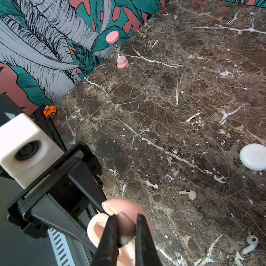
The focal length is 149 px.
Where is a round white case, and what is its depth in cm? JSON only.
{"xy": [256, 157], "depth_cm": 27.7}
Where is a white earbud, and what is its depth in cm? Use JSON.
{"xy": [249, 244], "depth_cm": 24.6}
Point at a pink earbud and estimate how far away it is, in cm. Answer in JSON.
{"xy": [192, 195], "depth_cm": 29.5}
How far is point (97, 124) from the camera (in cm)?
46.9
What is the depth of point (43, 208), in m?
0.137
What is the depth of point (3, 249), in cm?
39.2
